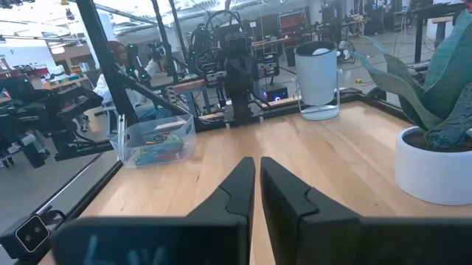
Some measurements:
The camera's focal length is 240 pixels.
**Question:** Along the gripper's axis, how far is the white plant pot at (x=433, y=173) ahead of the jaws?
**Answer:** About 16.6 centimeters along the axis.

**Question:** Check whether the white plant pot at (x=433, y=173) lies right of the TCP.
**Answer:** yes

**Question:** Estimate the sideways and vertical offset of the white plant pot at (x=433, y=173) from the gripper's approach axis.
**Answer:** Go 23.9 centimeters to the right and 9.9 centimeters down.

